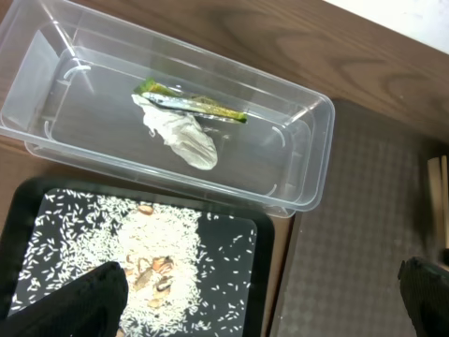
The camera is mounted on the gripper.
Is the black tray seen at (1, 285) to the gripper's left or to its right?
left
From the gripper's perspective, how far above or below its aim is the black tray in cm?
down: 16.3
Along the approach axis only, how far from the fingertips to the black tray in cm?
14.6
